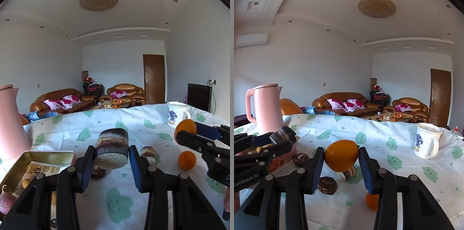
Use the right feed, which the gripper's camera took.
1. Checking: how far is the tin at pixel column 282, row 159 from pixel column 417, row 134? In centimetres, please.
Approx. 40.4 cm.
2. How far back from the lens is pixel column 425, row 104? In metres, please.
Approx. 3.304 m.
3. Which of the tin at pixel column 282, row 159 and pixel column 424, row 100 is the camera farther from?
Pixel column 424, row 100.
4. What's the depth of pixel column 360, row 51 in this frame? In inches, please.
Approx. 152.9 in.
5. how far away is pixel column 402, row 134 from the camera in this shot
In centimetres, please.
Approx. 38.6 cm.
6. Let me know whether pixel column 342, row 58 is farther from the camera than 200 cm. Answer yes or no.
Yes.
